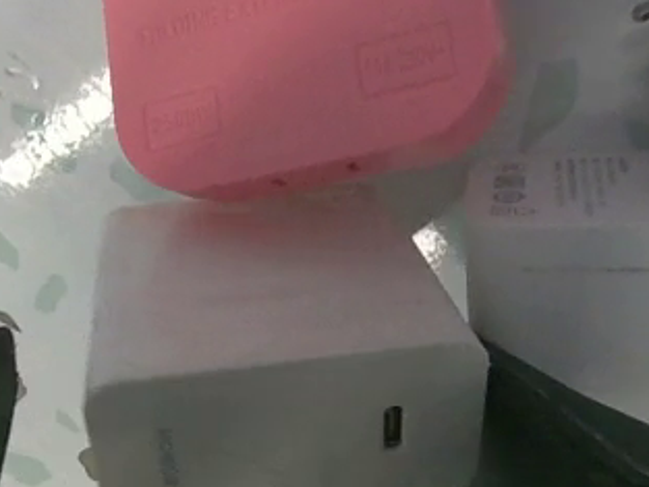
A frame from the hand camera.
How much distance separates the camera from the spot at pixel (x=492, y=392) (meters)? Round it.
It's 0.12 meters away.
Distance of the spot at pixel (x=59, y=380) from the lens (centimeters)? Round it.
It's roughly 22 centimeters from the lens.
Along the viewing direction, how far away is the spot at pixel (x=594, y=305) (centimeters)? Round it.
Depth: 14 centimeters.
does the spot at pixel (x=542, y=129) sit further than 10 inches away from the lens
Nope.
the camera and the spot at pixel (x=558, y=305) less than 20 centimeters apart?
Yep.
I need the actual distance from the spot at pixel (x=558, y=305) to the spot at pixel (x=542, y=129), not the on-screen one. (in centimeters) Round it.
It comes to 4 centimeters.
